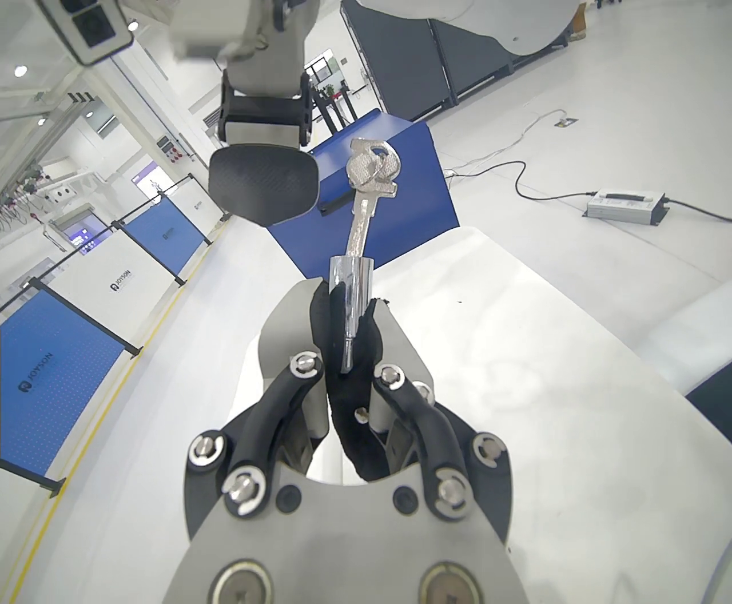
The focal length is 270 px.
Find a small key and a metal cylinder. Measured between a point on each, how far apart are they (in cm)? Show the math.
Small key: pixel (372, 173), depth ≈ 12.3 cm
Metal cylinder: pixel (354, 271), depth ≈ 11.3 cm
Gap across the image ≈ 4.7 cm
Depth gap = 12.3 - 11.3 = 1.0 cm
Straight-line distance = √(gap across the image² + depth gap²) = √(4.7² + 1.0²) = 4.8 cm
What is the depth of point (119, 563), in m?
1.144
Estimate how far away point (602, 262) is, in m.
1.021
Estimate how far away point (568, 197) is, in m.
1.353
